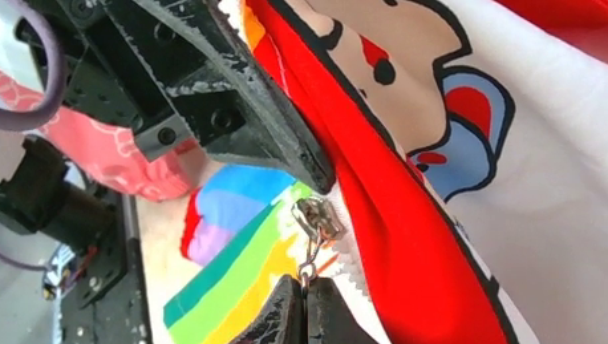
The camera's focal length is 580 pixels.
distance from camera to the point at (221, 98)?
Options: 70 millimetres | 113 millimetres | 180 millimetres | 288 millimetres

180 millimetres

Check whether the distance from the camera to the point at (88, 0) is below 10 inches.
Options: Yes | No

Yes

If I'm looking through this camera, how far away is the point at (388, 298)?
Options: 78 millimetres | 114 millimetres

114 millimetres

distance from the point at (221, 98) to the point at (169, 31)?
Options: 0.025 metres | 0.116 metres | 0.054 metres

0.025 metres

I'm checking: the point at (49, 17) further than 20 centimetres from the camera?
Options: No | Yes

Yes

